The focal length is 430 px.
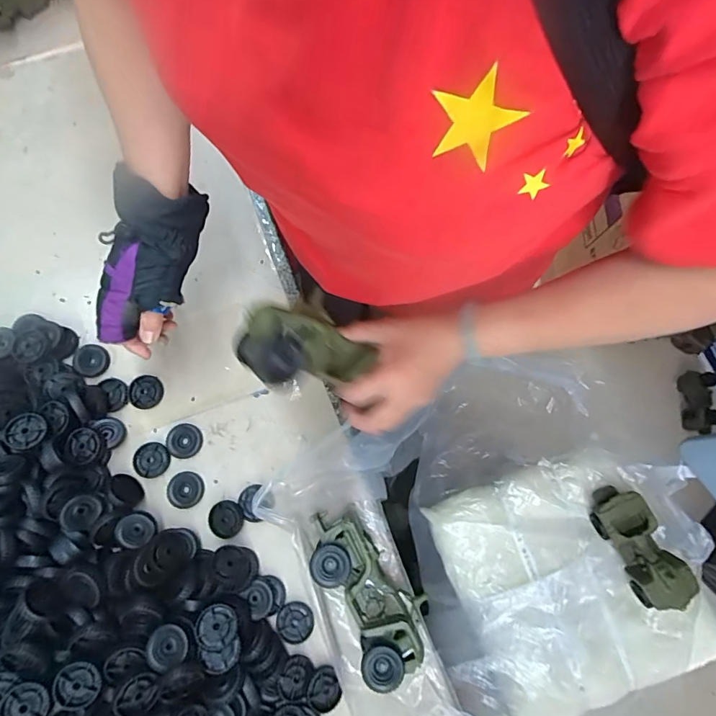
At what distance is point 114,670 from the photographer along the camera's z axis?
1.445 feet

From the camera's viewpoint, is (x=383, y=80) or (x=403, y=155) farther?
(x=403, y=155)

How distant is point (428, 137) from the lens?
19.3 cm

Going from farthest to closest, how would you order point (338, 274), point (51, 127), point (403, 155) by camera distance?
point (51, 127), point (338, 274), point (403, 155)

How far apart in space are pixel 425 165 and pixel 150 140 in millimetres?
313

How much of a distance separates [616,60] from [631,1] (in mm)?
27

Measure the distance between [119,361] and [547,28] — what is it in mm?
584

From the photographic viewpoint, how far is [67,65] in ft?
2.273

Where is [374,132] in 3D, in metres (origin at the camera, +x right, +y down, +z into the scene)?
(0.008, -0.102, 0.194)

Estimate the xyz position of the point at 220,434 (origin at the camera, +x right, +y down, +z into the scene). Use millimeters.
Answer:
(-182, 102, 561)

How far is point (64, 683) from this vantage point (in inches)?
16.74

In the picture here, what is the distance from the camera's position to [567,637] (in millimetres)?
689

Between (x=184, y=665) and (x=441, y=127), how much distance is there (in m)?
0.529

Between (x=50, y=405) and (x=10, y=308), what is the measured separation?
170 millimetres

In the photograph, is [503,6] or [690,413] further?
[690,413]

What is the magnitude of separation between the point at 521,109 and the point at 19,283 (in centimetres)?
69.2

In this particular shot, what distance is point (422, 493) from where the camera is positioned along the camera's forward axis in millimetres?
804

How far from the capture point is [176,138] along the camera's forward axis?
41.1 centimetres

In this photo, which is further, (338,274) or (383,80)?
(338,274)

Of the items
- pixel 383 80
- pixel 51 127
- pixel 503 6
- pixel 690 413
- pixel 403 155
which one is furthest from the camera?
pixel 690 413

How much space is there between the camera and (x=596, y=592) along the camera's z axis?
2.328ft

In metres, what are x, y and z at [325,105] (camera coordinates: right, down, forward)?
(-0.014, -0.111, 0.188)

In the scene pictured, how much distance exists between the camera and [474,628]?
2.343 ft
